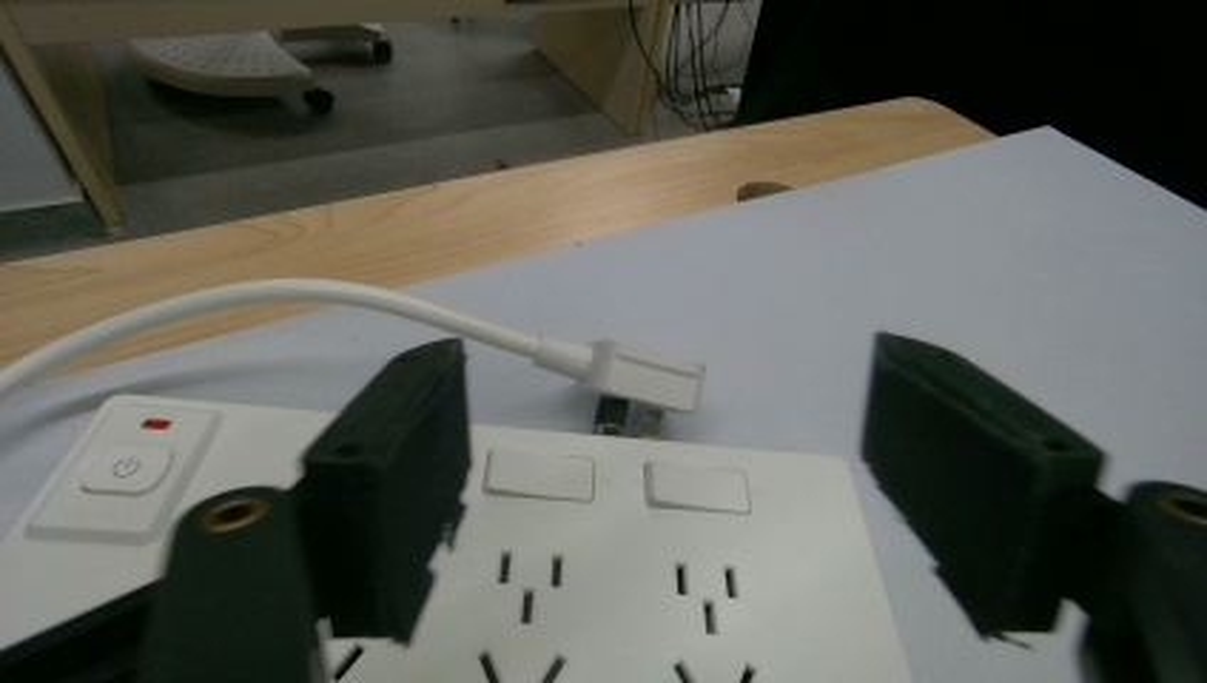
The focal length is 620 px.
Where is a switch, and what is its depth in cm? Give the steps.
Position in the image: (684, 488)
Opposite edges: (646, 484), (745, 491)
Span in the image = sqrt((745 - 646)**2 + (491 - 484)**2) = 99 px
True span ~ 2.9 cm
Depth = focal length * true span / span in the image = 620 * 2.9 / 99 = 18.2 cm
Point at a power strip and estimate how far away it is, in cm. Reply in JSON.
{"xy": [656, 562], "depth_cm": 15.7}
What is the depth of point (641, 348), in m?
0.189
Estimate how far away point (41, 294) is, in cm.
24.8
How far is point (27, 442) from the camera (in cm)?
18.1
